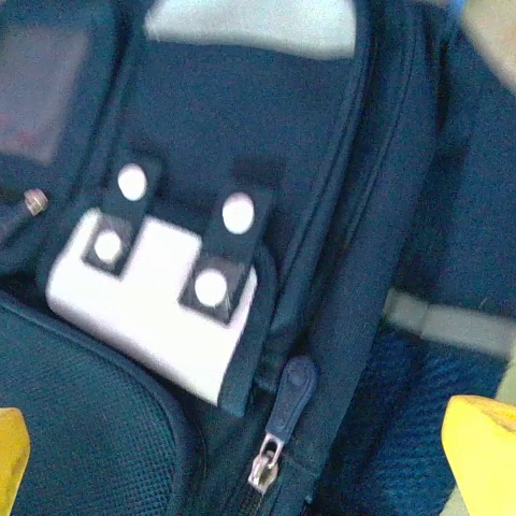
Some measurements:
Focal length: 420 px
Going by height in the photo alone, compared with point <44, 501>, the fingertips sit higher.
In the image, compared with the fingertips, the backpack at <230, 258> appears higher.
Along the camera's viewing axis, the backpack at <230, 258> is 0.175 meters out.
